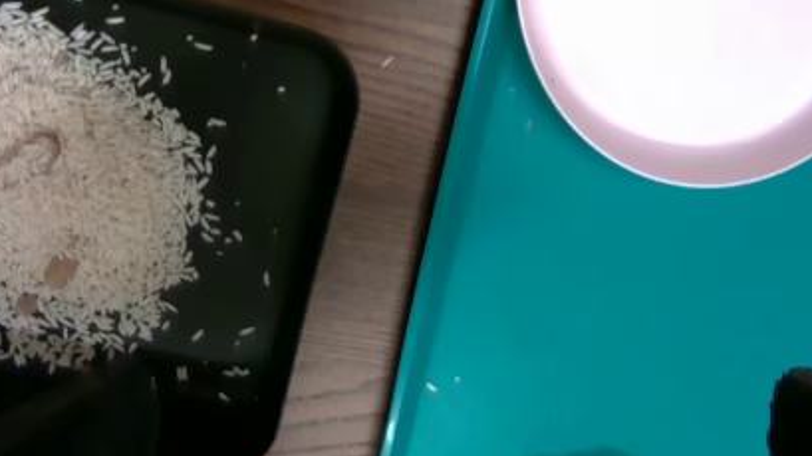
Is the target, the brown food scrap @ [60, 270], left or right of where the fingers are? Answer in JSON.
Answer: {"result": "left"}
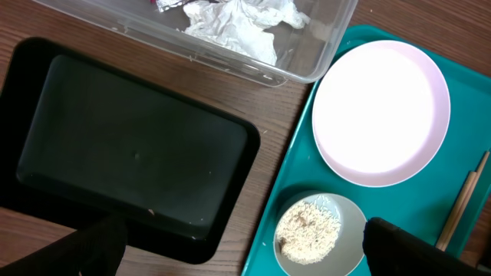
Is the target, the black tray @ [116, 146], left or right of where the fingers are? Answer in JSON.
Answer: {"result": "left"}
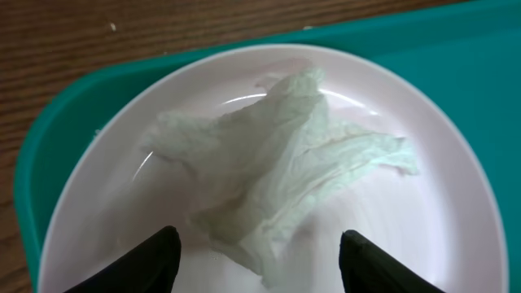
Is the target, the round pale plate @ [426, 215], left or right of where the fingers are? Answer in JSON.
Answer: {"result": "right"}
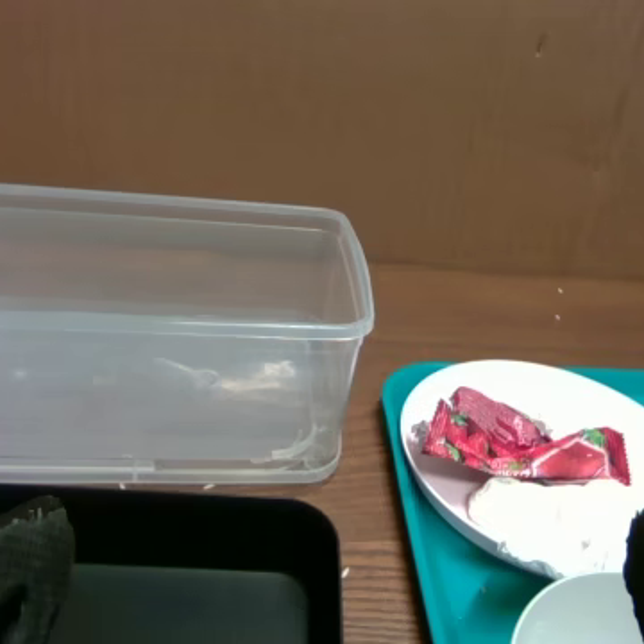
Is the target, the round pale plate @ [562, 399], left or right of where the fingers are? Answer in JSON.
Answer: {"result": "right"}
